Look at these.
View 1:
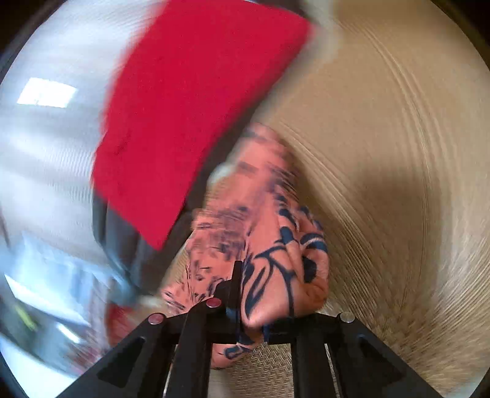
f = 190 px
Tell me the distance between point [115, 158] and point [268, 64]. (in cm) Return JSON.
{"result_cm": 58.5}
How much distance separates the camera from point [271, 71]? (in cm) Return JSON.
{"result_cm": 31.4}
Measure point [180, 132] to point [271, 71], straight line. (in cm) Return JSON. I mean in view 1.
{"result_cm": 27.3}
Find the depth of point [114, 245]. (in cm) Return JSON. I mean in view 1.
{"result_cm": 82.2}
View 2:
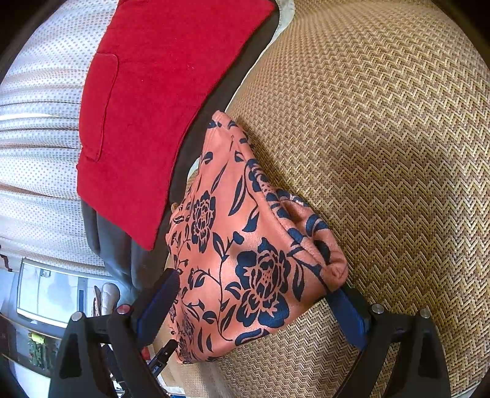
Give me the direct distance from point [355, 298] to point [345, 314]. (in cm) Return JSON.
{"result_cm": 0.9}
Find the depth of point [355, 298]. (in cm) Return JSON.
{"result_cm": 6.8}
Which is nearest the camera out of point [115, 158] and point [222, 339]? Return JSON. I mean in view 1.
{"result": "point [222, 339]"}
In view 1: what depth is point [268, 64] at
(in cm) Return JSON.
{"result_cm": 30.9}
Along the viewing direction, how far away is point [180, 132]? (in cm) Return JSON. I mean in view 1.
{"result_cm": 44.1}
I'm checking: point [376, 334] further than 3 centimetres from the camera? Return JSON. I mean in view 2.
{"result": true}
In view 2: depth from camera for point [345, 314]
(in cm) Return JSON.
{"result_cm": 6.7}
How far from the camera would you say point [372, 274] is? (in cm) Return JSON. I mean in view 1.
{"result_cm": 13.0}
